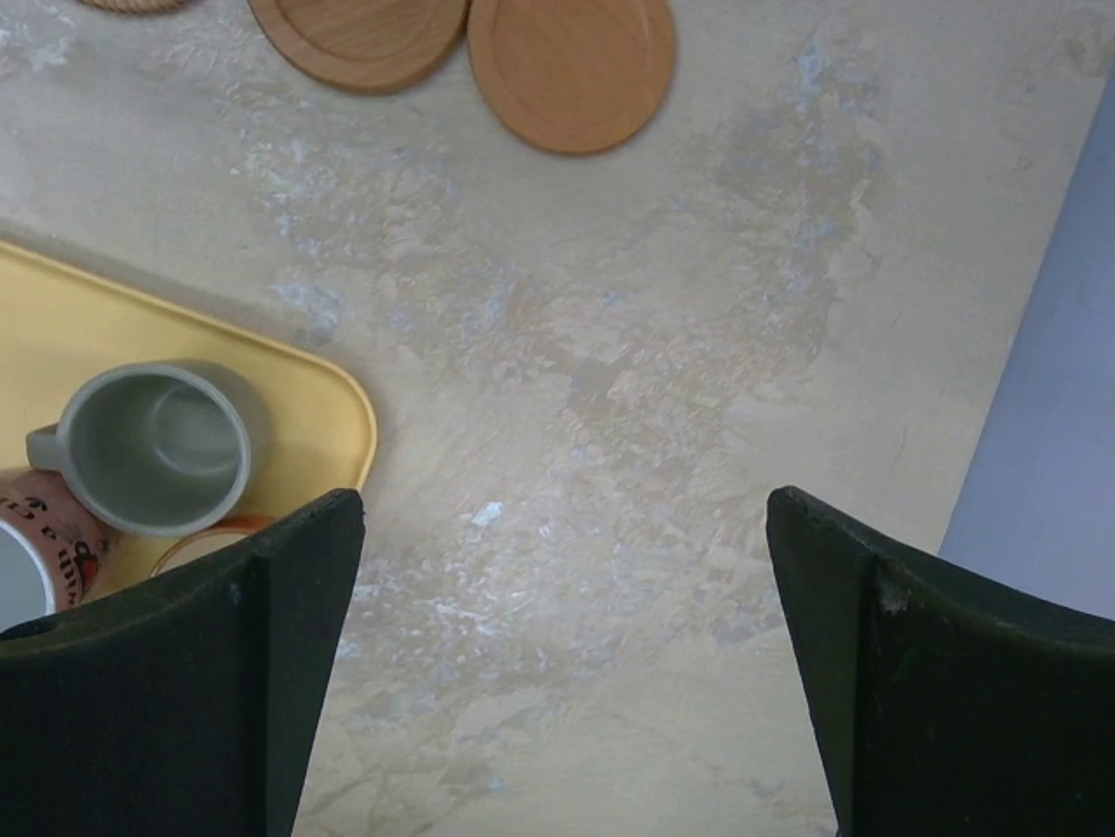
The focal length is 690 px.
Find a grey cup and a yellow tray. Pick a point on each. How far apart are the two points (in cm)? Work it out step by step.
Grey cup: at (161, 445), depth ≈ 29.2 cm
Yellow tray: at (72, 326), depth ≈ 28.5 cm
Difference in the image plane ≈ 6.1 cm
Depth difference = 29.2 − 28.5 = 0.7 cm
Distance = √(difference in the image plane² + depth difference²) = √(6.1² + 0.7²) = 6.1 cm
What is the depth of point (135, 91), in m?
0.275
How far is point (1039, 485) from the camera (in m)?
0.363
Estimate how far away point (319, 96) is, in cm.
28.6
